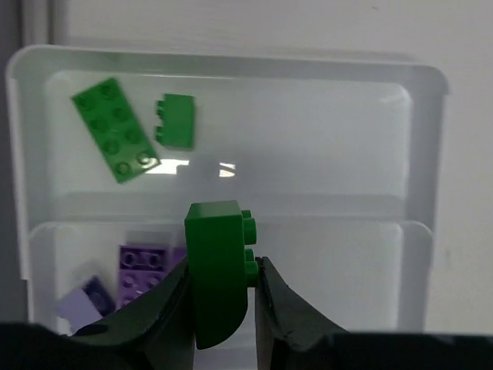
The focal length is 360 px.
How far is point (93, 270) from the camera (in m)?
0.253
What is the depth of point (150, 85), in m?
0.245
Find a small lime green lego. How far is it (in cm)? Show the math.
Pixel: (220, 230)
Opposite edges: (191, 276), (257, 270)
Apparent span = sqrt((257 - 191)^2 + (276 - 270)^2) = 66 px
Actual span ≈ 2.3 cm
Distance from the camera = focal length * actual span / apparent span = 360 * 2.3 / 66 = 12.5 cm
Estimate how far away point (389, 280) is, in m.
0.283
